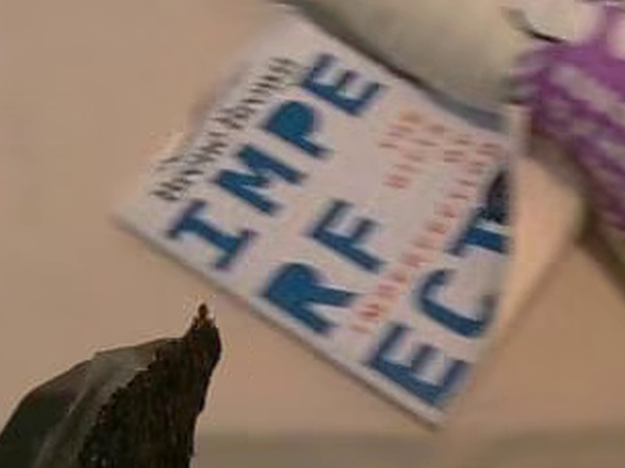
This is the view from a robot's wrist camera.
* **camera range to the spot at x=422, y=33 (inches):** 15.2
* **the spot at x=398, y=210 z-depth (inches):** 15.1
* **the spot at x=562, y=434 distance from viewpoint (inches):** 13.4
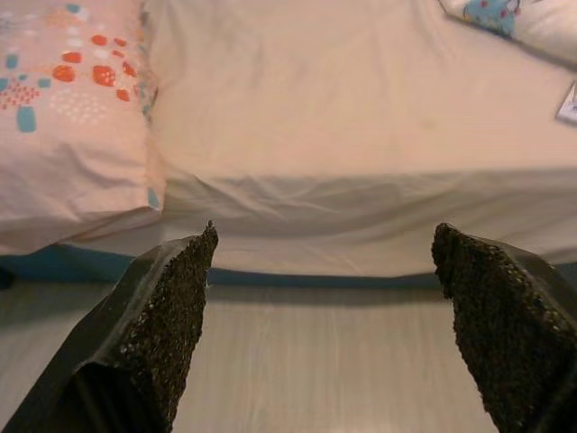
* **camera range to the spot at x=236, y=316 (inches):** 34.1
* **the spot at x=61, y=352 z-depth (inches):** 2.4
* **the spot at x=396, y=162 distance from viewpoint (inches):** 23.5
